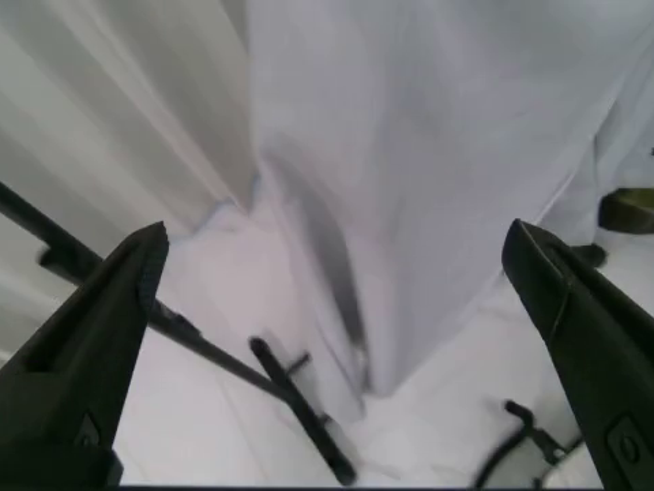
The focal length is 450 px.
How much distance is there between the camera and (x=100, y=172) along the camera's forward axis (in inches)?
43.82

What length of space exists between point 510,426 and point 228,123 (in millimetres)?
1007

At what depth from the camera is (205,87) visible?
1124 mm

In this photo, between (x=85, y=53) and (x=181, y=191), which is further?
(x=181, y=191)

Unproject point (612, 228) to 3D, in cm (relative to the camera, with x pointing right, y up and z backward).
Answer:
(64.3, 3.8, -103.4)

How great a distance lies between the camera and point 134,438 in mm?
1081

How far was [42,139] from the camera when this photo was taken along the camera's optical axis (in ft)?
3.236

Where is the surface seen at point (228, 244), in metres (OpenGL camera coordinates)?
(-0.300, 0.002, -1.330)

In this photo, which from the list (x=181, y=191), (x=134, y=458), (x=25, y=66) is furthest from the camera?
(x=181, y=191)

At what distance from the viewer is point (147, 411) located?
1109 mm

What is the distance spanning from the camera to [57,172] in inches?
41.66

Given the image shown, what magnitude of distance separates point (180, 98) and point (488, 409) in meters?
0.997

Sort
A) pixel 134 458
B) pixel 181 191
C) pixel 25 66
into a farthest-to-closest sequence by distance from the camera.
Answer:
1. pixel 181 191
2. pixel 134 458
3. pixel 25 66

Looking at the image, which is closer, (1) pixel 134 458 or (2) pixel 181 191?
(1) pixel 134 458

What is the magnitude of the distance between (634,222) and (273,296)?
2.779 feet

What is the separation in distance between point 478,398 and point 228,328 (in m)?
0.637

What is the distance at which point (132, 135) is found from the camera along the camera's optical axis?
108.9 cm

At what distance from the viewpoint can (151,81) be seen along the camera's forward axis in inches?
39.01

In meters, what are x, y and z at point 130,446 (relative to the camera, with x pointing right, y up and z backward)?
(-0.492, -0.504, -1.071)

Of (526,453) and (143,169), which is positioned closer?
(526,453)

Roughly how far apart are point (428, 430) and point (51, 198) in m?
1.035

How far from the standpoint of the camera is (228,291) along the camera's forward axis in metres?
1.241

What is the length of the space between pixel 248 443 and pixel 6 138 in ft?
2.888
